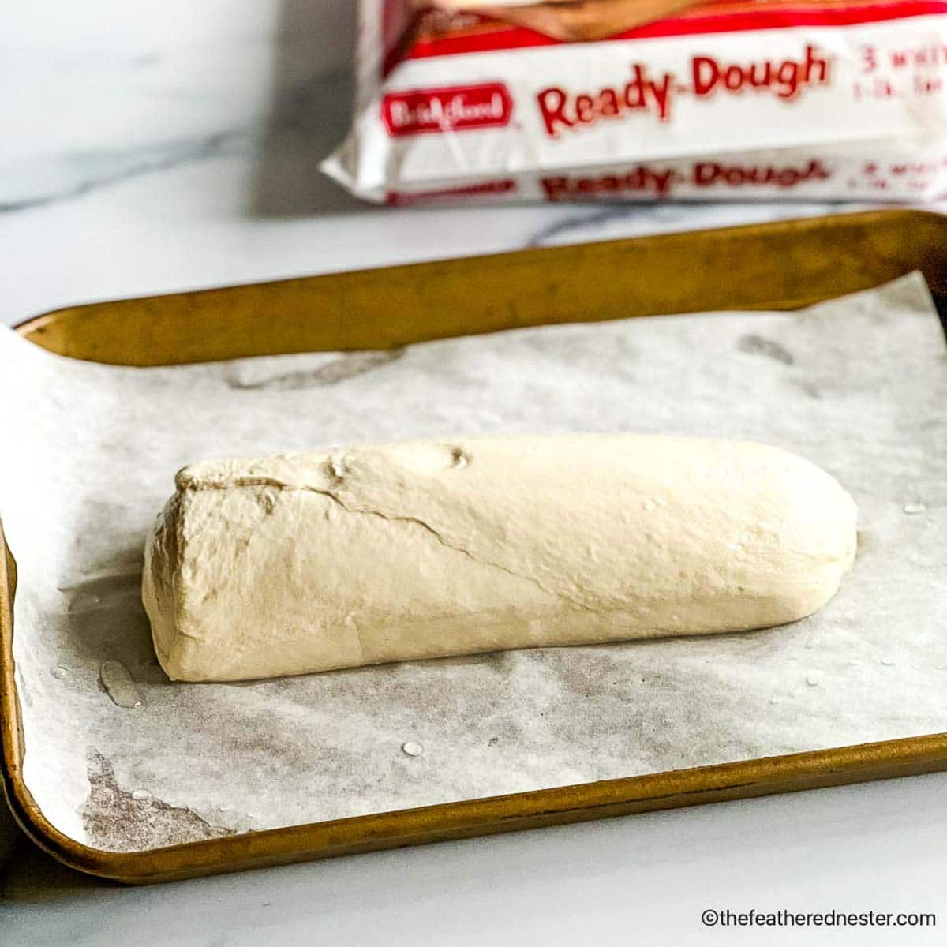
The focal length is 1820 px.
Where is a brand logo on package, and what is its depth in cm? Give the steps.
Location: (447, 109)
Opposite edges: (382, 114), (512, 103)
Apparent span = √((512 − 382)² + (114 − 103)²) = 130 px
True span ≈ 4.7 cm
Distance from the camera = focal length × true span / apparent span = 1820 × 4.7 / 130 = 65.8 cm
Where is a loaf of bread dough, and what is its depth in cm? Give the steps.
Location: (484, 548)
Opposite edges: (143, 582), (853, 520)
Apparent span = √((853 − 143)² + (582 − 520)²) = 713 px
True span ≈ 20.1 cm
Distance from the camera = focal length × true span / apparent span = 1820 × 20.1 / 713 = 51.3 cm
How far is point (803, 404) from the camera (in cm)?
57.8
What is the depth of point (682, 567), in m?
0.51
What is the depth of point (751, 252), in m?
0.60
